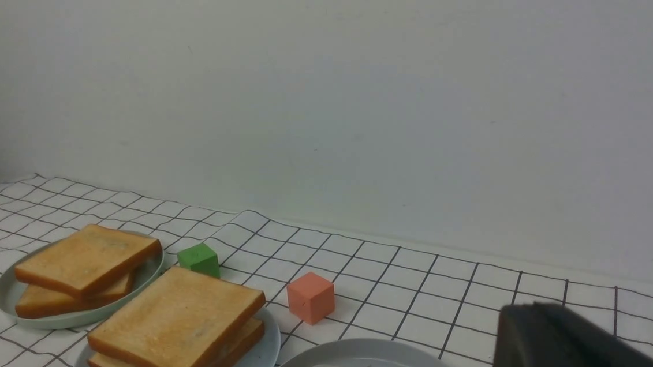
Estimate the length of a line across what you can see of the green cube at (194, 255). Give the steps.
Physical span ≈ 4.6 cm
Edge pixels: (179, 251), (217, 262)
Span in the image = √((217 − 179)² + (262 − 251)²) = 40 px
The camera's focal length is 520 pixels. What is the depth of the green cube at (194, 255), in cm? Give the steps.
Distance from the camera = focal length × physical span / span in the image = 520 × 4.6 / 40 = 59.8 cm
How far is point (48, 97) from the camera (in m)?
0.832
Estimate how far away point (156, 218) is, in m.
0.766
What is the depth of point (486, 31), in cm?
52.3
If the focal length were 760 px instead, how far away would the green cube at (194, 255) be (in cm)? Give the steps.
Distance from the camera = focal length × physical span / span in the image = 760 × 4.6 / 40 = 87.4 cm
